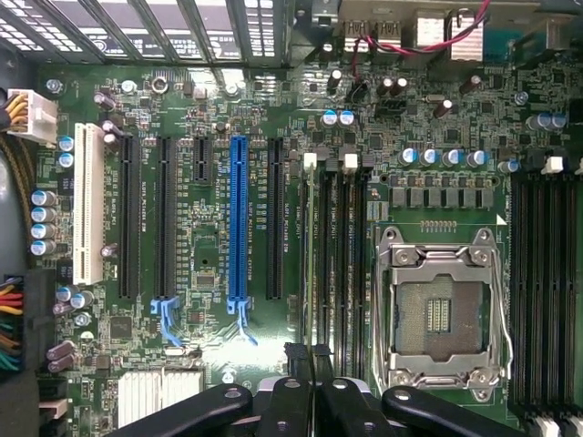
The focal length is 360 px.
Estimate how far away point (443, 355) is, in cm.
21.1
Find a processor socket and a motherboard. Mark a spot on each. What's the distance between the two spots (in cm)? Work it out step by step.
Processor socket: at (440, 330), depth ≈ 21.1 cm
Motherboard: at (231, 220), depth ≈ 20.3 cm
Difference across the image ≈ 13.8 cm
Depth difference = 21.1 − 20.3 = 0.8 cm
Distance = √(difference across the image² + depth difference²) = √(13.8² + 0.8²) = 13.8 cm
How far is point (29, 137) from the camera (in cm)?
18.9
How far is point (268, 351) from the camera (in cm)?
20.9
